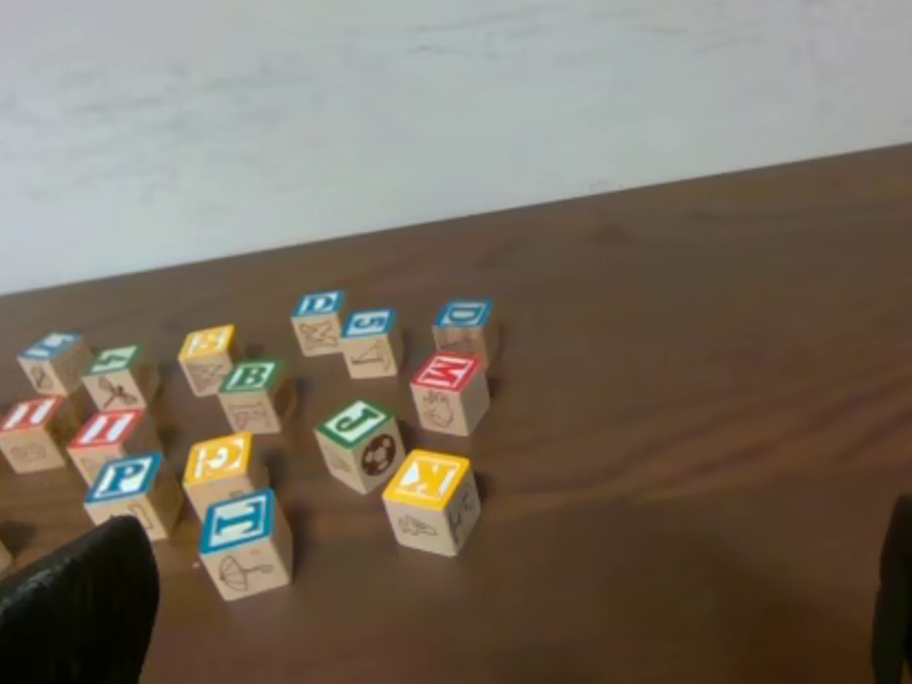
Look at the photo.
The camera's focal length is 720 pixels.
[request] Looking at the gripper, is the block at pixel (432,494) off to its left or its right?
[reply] left
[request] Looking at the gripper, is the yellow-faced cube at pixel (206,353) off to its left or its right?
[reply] left
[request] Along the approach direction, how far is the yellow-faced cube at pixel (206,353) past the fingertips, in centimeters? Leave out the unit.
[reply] 30.8
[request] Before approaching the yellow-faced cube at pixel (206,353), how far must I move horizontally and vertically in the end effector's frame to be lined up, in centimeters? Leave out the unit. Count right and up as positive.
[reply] (-17.9, -12.9)
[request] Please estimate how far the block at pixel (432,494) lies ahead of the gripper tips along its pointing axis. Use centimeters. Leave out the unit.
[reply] 17.0
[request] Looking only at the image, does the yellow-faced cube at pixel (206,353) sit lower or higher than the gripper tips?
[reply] higher
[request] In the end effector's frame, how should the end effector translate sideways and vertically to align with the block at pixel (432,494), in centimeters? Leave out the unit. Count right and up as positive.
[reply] (-3.0, -12.3)
